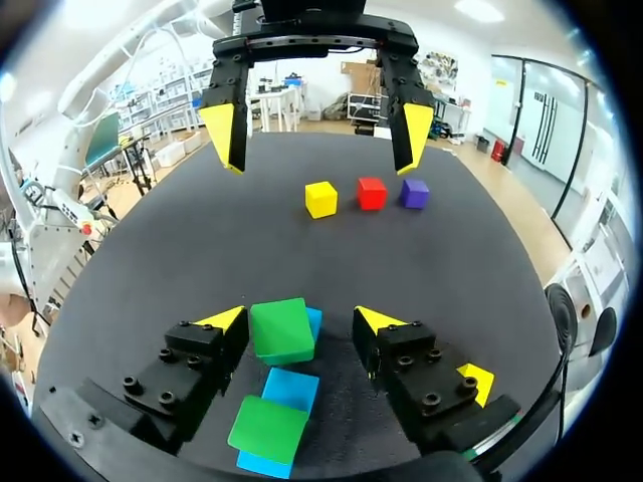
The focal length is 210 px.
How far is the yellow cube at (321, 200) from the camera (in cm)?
25.9
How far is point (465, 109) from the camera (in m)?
2.815
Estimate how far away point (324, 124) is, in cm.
333.3
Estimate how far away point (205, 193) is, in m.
0.308
